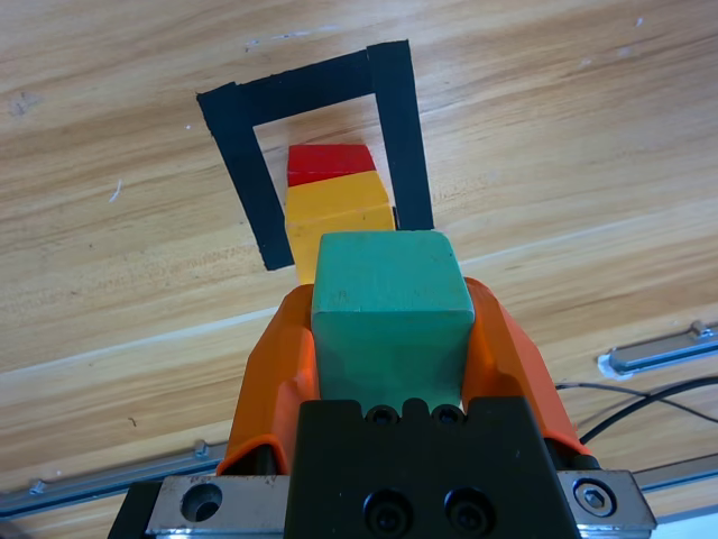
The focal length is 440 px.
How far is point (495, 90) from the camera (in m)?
0.220
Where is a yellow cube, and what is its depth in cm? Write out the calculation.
Position in the image: (350, 202)
Opposite edges: (288, 238), (391, 211)
Size in the image = sqrt((391 - 288)^2 + (238 - 211)^2) = 106 px
Physical size ≈ 3.9 cm
Distance = focal length * physical size / size in the image = 440 * 3.9 / 106 = 16.2 cm
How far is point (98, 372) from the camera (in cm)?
29.4
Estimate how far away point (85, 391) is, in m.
0.302
